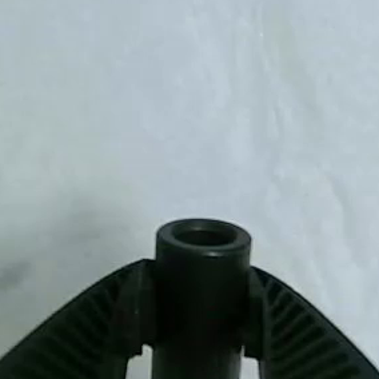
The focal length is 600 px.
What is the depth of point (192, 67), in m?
0.189
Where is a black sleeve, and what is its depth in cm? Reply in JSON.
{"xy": [203, 318], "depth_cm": 12.6}
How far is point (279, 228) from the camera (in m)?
0.178
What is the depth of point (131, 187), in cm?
18.4
